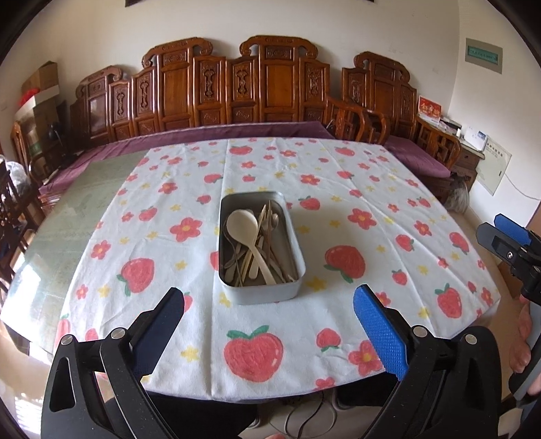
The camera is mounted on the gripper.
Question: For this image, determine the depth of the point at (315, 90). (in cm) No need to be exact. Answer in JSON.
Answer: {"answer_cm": 124}

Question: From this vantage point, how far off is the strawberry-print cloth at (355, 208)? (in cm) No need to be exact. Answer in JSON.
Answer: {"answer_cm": 48}

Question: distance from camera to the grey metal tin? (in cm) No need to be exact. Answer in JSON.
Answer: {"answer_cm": 35}

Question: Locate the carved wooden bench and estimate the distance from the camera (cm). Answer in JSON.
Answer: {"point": [266, 94], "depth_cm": 124}

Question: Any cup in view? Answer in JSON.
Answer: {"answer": false}

